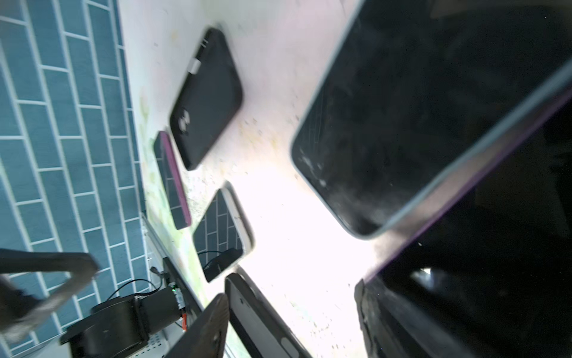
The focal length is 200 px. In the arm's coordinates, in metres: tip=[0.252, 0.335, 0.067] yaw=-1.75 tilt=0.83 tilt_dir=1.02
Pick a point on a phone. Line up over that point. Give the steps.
Phone: pixel (209, 101)
Going straight down, the gripper lands at: (344, 260)
Offset right in the picture ≈ -0.153 m
Offset up in the picture ≈ 0.109 m
Picture right, in the arm's axes = (cos(yaw), sin(yaw)) = (cos(-1.75), sin(-1.75)) = (-0.178, -0.984)
Picture up, in the arm's axes = (-sin(yaw), cos(yaw)) = (0.984, -0.178)
Move = offset right × picture right + offset up × picture up = -0.153 × (-0.178, -0.984) + 0.109 × (0.984, -0.178) = (0.134, 0.131) m
Goal = tip + move = (0.252, 0.335) + (0.134, 0.131) = (0.386, 0.466) m
Length of the move = √(0.134² + 0.131²) = 0.187 m
Already lined up (within 0.02 m)? 0.187 ≥ 0.02, so no
